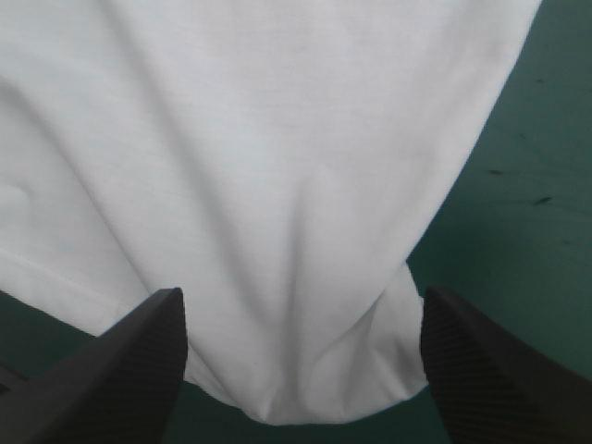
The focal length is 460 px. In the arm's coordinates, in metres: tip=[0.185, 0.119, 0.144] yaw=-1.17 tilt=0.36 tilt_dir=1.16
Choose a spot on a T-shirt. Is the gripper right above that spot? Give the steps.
T-shirt: at (255, 156)
Spot straight below the gripper: (334, 269)
Error right in the image: about -0.034 m
Error up in the image: about 0.044 m
Image right, in the arm's axes = (cos(yaw), sin(yaw)) = (cos(-1.17), sin(-1.17)) = (0.390, -0.921)
Image up, in the arm's axes = (-sin(yaw), cos(yaw)) = (0.921, 0.390)
Move = error right * image right + error up * image up = -0.034 * (0.390, -0.921) + 0.044 * (0.921, 0.390) = (0.027, 0.048) m
Target = tip + move = (0.185, 0.119) + (0.027, 0.048) = (0.212, 0.167) m
Length of the move = sqrt(0.027^2 + 0.048^2) = 0.055 m
Lined up (within 0.02 m)? 0.055 >= 0.02, so no
